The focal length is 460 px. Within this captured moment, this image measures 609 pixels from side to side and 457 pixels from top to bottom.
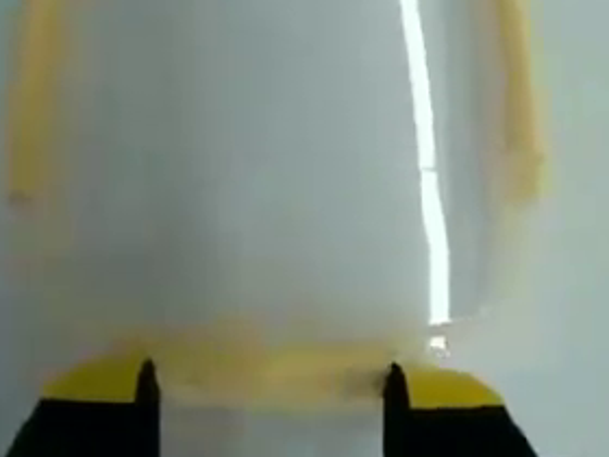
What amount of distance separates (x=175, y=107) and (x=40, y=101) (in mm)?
44

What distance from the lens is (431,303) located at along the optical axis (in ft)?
0.423

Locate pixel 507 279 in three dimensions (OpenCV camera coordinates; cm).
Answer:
(6.2, 1.7, 13.0)

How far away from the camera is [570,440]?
0.452 feet

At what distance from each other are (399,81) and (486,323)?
7.7 cm

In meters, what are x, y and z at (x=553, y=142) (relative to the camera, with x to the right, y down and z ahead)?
(0.079, -0.025, 0.128)

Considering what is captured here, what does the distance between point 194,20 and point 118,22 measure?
0.93 inches

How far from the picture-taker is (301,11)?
0.395ft

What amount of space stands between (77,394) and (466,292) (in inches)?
4.20

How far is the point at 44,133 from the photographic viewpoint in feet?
0.387

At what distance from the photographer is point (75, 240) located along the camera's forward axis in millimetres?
121

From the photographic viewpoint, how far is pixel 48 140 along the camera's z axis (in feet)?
0.387

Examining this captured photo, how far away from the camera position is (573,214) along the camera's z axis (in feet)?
0.428

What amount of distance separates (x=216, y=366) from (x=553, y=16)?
0.154 m

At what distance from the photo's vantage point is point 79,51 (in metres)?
0.117

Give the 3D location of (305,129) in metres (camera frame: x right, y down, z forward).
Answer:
(0.000, -0.027, 0.123)

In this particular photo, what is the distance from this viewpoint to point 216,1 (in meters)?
0.118

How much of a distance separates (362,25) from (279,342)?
94mm
